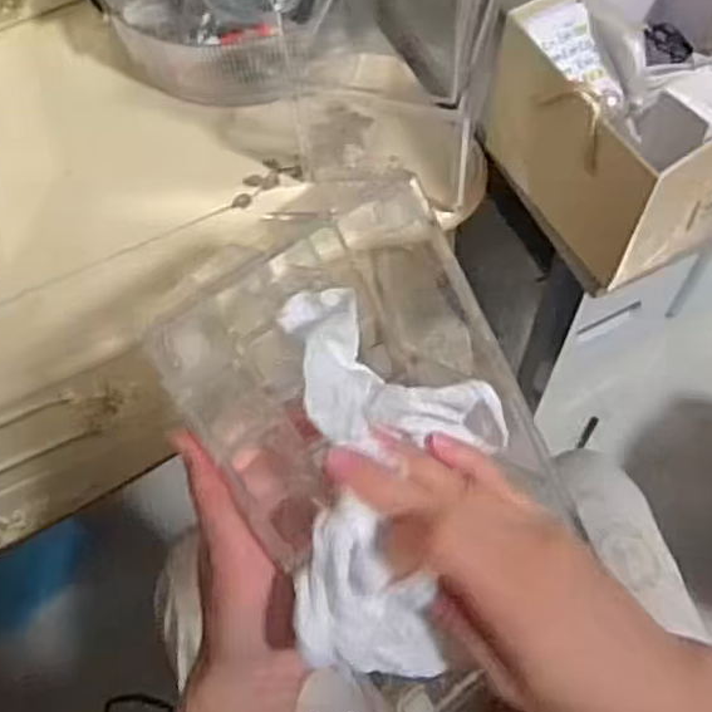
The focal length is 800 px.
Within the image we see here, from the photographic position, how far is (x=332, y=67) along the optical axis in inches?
22.70

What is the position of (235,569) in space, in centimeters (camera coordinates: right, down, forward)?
(-4.8, 8.4, 32.3)

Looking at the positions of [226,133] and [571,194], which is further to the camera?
[226,133]

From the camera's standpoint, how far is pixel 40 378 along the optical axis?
504 mm

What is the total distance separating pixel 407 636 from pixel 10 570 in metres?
0.930

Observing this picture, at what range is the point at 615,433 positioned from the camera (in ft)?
3.931

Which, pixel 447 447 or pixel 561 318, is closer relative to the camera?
pixel 447 447

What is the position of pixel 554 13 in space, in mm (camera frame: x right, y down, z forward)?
(115, -199, 447)

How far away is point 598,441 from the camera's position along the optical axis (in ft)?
3.949

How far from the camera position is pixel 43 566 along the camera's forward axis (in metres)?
1.119

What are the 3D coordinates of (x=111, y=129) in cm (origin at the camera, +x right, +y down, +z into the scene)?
(-18.2, -16.9, 58.2)

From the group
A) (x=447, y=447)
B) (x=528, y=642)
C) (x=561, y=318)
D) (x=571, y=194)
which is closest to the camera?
(x=528, y=642)

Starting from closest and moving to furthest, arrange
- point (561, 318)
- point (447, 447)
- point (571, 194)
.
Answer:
point (447, 447)
point (571, 194)
point (561, 318)

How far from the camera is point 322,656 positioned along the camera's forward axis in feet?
0.996

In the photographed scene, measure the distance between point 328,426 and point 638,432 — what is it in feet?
3.246

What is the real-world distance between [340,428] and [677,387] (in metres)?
1.226

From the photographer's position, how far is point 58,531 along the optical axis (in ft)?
3.704

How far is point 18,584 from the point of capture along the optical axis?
1108mm

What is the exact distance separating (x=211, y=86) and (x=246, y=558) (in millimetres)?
377

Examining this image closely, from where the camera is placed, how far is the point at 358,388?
0.324 metres

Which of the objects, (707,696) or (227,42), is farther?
(227,42)

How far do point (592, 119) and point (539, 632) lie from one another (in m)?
0.255

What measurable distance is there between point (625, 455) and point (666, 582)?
0.551 metres
